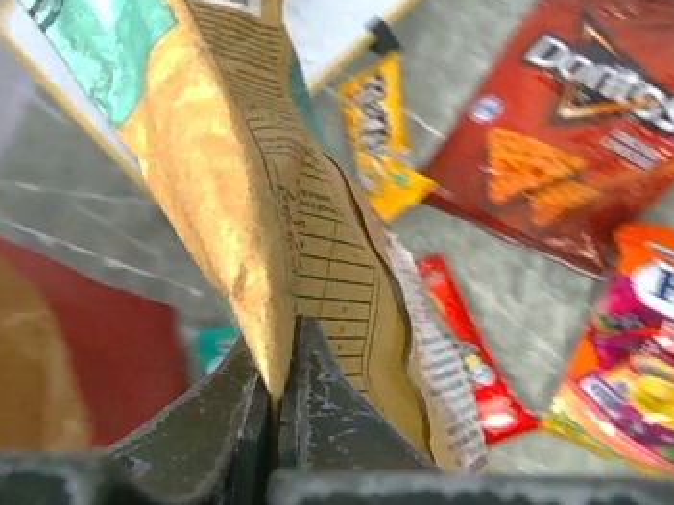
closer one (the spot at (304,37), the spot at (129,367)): the spot at (129,367)
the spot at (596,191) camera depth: 53.0 centimeters
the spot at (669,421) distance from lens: 46.6 centimeters
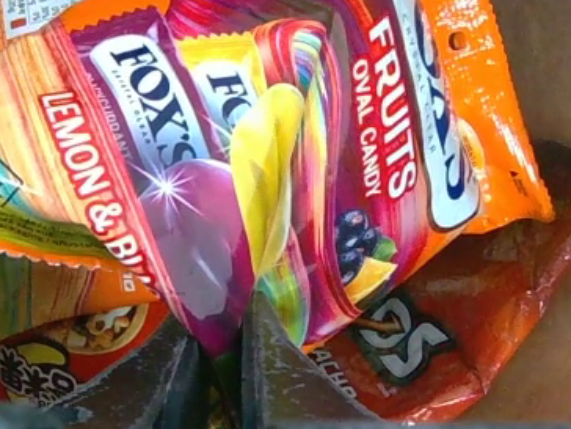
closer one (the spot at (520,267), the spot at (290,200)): the spot at (290,200)
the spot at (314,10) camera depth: 13.5 centimeters
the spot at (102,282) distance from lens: 18.2 centimeters
